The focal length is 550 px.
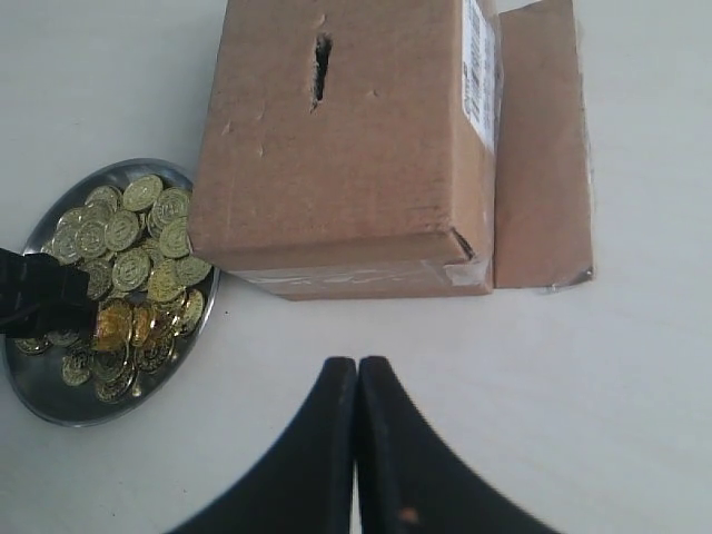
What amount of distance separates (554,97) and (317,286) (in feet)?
0.614

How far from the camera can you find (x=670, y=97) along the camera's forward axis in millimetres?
319

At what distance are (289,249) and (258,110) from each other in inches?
3.13

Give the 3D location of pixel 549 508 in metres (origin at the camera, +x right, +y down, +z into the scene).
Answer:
(0.095, 0.128, 0.270)

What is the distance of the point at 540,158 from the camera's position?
330mm

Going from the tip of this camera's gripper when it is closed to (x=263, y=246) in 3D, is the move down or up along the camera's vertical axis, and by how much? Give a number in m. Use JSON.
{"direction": "up", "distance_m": 0.031}

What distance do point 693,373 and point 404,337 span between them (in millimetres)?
147

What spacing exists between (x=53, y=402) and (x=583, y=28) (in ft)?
1.460

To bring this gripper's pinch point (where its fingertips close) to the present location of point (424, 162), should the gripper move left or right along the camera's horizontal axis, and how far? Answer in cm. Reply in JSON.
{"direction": "right", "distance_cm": 3.1}

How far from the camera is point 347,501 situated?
68mm

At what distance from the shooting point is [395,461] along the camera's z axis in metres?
0.077

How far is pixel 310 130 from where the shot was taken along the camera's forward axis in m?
0.266

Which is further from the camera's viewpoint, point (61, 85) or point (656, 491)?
point (61, 85)

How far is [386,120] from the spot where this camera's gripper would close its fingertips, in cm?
15.9

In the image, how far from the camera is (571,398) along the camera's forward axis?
283 millimetres

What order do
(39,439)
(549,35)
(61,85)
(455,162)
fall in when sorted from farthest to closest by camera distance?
(61,85), (39,439), (549,35), (455,162)

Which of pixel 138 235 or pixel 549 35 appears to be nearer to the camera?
pixel 549 35

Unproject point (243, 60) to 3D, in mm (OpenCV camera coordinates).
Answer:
(-61, -101, 300)

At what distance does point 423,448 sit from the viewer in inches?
3.16

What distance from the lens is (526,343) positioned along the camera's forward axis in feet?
0.984

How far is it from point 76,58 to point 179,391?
0.379 metres

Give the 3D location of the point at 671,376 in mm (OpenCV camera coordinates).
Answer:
(155, 64, 270)

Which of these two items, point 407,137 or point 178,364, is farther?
point 178,364

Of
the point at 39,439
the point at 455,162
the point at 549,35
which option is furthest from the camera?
the point at 39,439

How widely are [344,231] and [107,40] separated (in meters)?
0.440

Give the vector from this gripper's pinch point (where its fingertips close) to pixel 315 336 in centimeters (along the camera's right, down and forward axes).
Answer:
(-2.4, 2.6, 23.0)

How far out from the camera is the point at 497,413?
0.293 m
